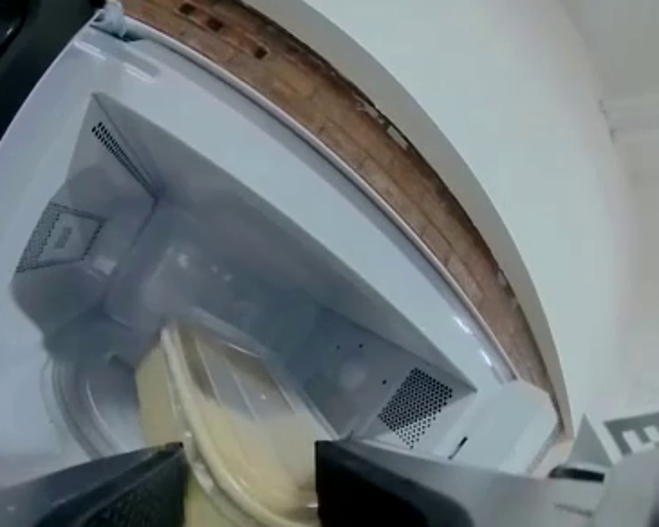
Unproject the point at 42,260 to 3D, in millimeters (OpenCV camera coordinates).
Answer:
(-212, -12, 134)

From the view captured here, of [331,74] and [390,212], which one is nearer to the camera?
[390,212]

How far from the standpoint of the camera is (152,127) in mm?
87

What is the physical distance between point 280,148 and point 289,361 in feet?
1.14

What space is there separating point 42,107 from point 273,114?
0.09m

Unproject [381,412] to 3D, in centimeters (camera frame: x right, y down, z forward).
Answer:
(5.4, 13.2, 23.3)

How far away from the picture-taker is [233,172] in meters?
0.10

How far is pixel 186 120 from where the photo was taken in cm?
8.9

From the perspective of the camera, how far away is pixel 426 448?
0.18 m

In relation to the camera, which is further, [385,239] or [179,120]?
[385,239]

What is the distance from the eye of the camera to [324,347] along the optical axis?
0.36 metres

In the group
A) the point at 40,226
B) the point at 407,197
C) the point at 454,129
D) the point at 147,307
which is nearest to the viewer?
the point at 40,226

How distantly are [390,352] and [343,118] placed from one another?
55.9 centimetres

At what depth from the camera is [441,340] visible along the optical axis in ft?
0.53

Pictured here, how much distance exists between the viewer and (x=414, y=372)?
0.789ft

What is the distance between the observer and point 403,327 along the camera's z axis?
0.16 m

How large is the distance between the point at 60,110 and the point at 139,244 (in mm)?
274

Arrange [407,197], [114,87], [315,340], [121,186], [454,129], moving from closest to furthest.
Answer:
[114,87], [121,186], [315,340], [454,129], [407,197]

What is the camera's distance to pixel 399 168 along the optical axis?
2.347 feet

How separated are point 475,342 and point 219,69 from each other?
0.20m

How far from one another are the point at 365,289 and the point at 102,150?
15.1 cm

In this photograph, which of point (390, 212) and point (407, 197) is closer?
point (390, 212)

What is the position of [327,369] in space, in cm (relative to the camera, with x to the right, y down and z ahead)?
(0.2, 12.8, 32.3)
